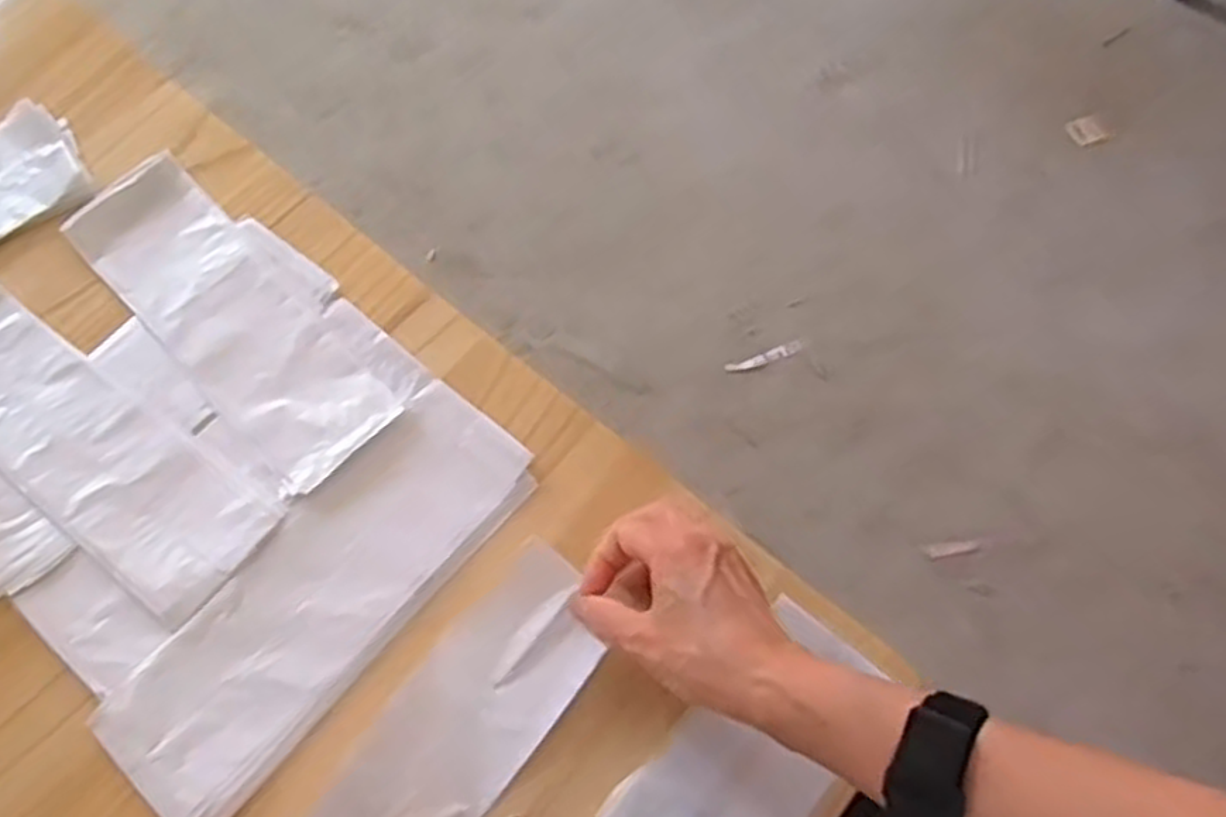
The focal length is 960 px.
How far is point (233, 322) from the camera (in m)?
0.58
